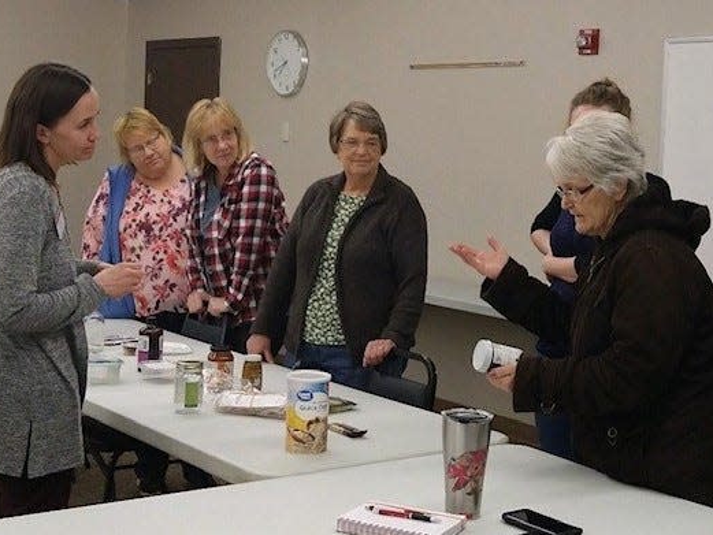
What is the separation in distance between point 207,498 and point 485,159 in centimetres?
386

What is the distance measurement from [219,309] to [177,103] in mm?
4204

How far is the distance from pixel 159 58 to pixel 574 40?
12.5ft

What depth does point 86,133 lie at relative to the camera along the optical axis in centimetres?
266

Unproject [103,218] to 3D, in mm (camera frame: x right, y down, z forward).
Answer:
(-944, -184, 4323)

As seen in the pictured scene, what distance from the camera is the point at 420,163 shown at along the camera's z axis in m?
6.11

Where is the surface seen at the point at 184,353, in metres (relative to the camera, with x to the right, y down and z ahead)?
(-0.54, 0.27, 3.64)

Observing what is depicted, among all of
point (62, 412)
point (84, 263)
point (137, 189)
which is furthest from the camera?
point (137, 189)

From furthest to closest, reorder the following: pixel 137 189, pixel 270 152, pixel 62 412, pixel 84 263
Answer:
1. pixel 270 152
2. pixel 137 189
3. pixel 84 263
4. pixel 62 412

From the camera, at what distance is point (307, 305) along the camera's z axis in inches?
144

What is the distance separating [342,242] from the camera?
361 centimetres

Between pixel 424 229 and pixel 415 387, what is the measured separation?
0.64 m

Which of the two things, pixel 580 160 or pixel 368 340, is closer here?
pixel 580 160

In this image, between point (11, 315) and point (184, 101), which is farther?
point (184, 101)

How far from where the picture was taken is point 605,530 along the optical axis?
6.65 feet

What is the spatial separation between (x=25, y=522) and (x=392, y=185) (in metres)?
1.98

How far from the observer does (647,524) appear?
2.06 metres

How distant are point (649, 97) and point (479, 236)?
119cm

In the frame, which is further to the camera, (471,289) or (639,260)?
(471,289)

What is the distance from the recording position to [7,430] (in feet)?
8.58

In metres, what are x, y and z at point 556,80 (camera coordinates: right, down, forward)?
(0.92, -0.87, 5.38)

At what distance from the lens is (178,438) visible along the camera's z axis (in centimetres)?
263

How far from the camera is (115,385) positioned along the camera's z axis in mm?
3193
